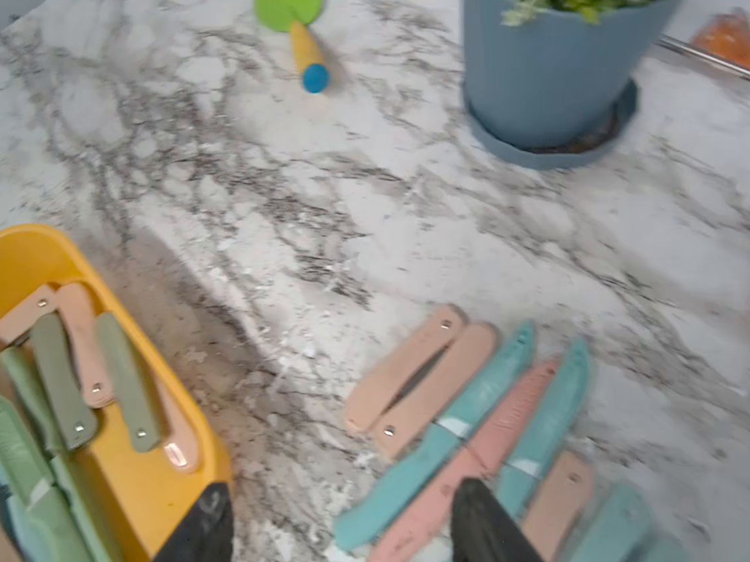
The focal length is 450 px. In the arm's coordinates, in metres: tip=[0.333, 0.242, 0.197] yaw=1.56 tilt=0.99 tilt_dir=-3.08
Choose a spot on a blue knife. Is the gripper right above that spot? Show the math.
Blue knife: at (366, 520)
Going straight down, the gripper lands at: (369, 523)
Error right in the picture ~ -0.002 m
Error up in the picture ~ 0.001 m
Picture right, in the arm's axes = (cos(yaw), sin(yaw)) = (cos(1.56), sin(1.56)) = (0.011, 1.000)
Picture up, in the arm's axes = (-sin(yaw), cos(yaw)) = (-1.000, 0.011)
Move = error right * picture right + error up * picture up = -0.002 * (0.011, 1.000) + 0.001 * (-1.000, 0.011) = (-0.001, -0.002) m
New position = tip + move = (0.333, 0.242) + (-0.001, -0.002) = (0.332, 0.240) m
Distance to move = sqrt((-0.001)**2 + (-0.002)**2) = 0.002 m
Lined up (within 0.02 m)? 0.002 < 0.02, so yes
